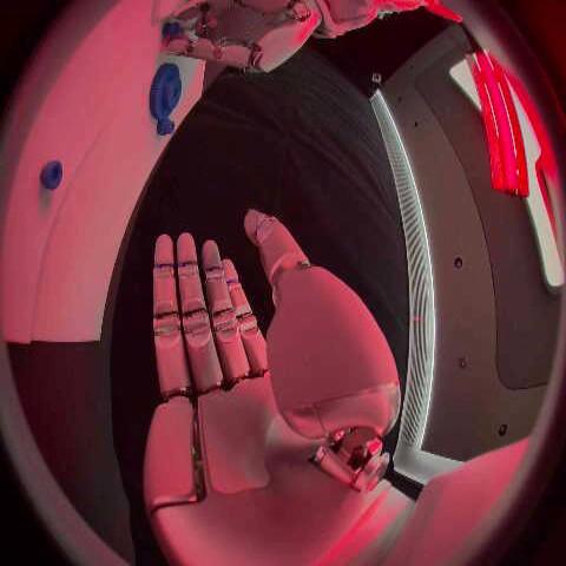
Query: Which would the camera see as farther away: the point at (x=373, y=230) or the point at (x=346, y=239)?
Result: point at (x=373, y=230)
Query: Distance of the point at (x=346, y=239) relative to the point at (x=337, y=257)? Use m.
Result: 0.127
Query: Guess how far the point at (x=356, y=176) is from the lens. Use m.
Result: 1.038
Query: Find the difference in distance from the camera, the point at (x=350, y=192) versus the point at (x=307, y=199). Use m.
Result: 0.195
